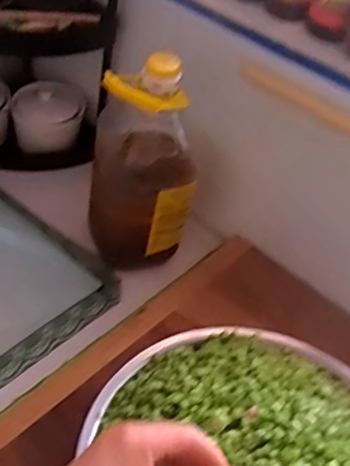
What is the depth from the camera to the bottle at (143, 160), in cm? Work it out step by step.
Edges: (155, 52), (135, 269)
Actual size across the view ≈ 30.1 cm
Apparent size = sqrt((155 - 135)^2 + (269 - 52)^2) = 218 px
Focal length ≈ 570 px
Distance from the camera = focal length * actual size / apparent size = 570 * 30.1 / 218 = 78.7 cm
